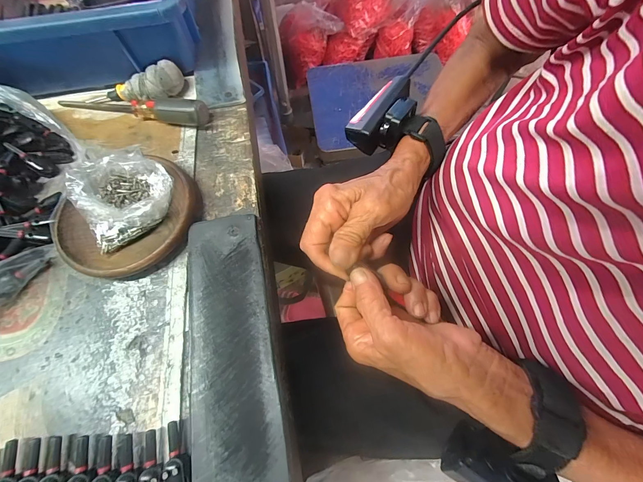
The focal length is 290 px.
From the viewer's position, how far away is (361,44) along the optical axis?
111.8 cm

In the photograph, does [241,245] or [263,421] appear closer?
[263,421]

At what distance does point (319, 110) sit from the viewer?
100.6 centimetres

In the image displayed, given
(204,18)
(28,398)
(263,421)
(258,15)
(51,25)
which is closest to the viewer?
(263,421)

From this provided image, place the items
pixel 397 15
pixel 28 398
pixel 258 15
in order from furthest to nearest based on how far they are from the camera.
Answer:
pixel 258 15
pixel 397 15
pixel 28 398

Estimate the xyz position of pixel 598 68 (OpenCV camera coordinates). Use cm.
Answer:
(17.4, -10.8, 18.2)

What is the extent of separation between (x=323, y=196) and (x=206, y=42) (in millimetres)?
275

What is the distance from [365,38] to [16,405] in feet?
4.246

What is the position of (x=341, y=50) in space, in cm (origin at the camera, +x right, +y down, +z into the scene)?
(7.8, -73.3, 111.9)

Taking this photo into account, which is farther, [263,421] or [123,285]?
[123,285]

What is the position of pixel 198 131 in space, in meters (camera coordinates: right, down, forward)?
(-0.128, -0.113, 0.302)

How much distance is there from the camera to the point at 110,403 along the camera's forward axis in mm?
208

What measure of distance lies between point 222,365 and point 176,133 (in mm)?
238

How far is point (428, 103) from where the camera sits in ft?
0.907

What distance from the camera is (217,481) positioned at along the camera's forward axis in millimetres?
179

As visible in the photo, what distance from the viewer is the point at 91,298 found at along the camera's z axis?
238 mm

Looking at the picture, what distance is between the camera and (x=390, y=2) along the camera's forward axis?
1.032 metres

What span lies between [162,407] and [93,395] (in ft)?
0.171

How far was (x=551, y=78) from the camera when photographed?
0.716ft

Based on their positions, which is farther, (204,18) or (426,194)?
(204,18)

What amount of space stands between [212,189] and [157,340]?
137 mm

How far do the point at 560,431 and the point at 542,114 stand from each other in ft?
0.654

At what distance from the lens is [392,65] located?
1071mm
